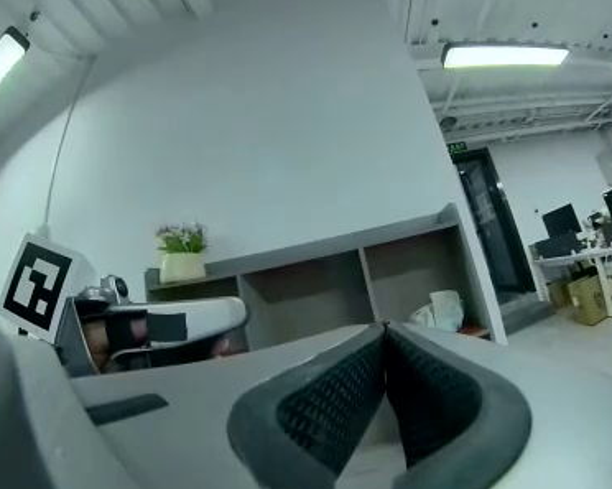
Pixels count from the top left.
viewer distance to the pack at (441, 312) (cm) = 54.7
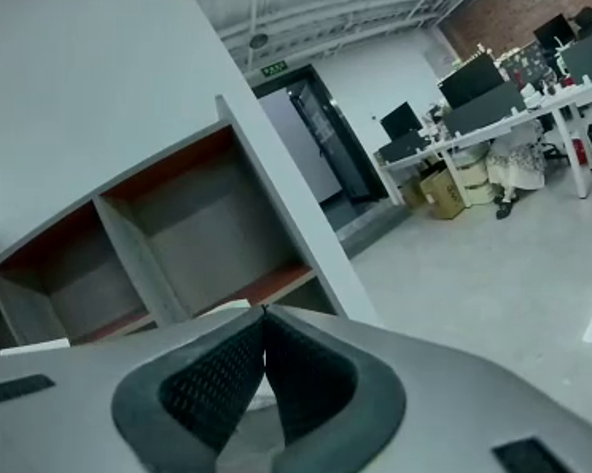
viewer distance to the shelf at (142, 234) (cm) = 41.8
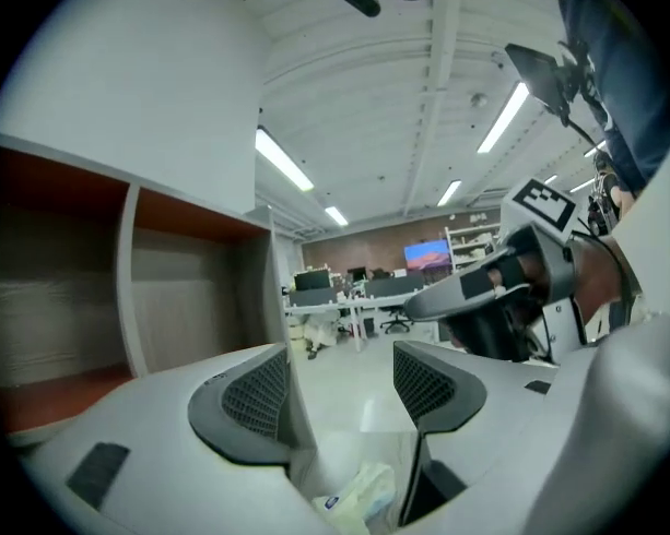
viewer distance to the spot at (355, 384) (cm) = 157.9
